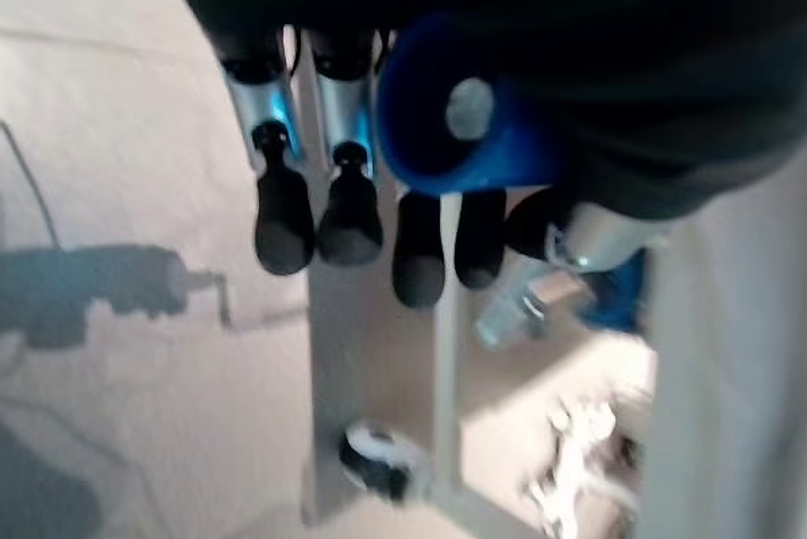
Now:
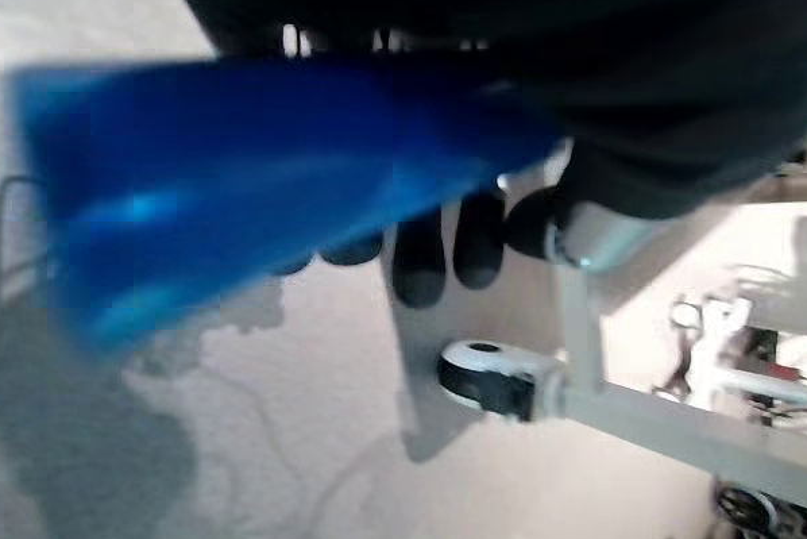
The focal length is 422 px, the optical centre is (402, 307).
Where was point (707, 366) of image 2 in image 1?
[574, 467]
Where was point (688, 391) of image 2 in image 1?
[555, 488]
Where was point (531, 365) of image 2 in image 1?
[411, 460]
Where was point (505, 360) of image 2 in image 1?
[392, 451]
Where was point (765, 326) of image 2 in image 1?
[634, 438]
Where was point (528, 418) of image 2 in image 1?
[402, 504]
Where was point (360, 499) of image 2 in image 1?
out of view
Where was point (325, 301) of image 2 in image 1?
[259, 385]
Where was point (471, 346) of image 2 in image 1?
[370, 434]
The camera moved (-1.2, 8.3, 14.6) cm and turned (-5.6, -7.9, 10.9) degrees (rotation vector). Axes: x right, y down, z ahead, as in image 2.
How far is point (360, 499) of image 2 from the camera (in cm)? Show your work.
Same point in image 1: out of view, so can't triangulate
Depth ≈ 51.5 cm
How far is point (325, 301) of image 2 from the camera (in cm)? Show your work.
Same point in image 1: (259, 385)
Lens distortion: small
With the camera's turn undone = (259, 385) rotated by (5.6, 7.9, -10.9) degrees = (335, 360)
Shift in y = 360 - 301 = 59 px
Pixels from centre = 360 - 307 = 53 px
Depth = (focal length · move down - pixels from centre · move ahead) / shift = (422 · 8.3 - 53 · 14.6) / 59 = (3502.6 - 773.8) / 59 = 2728.8 / 59 = 46.3 cm
